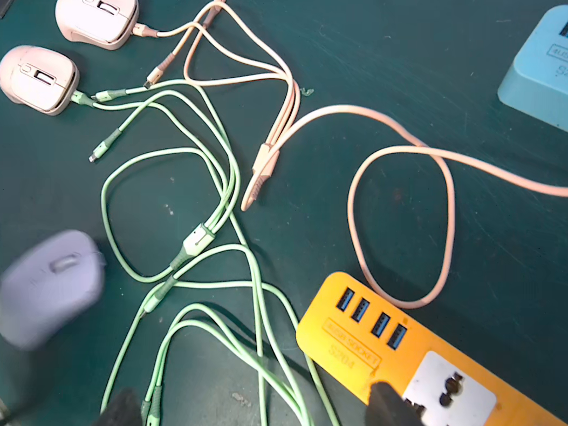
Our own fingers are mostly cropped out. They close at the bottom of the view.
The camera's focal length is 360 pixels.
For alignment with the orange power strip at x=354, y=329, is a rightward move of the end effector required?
Yes

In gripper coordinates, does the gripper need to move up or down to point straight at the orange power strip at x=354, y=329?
Down

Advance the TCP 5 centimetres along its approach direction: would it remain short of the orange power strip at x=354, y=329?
Yes

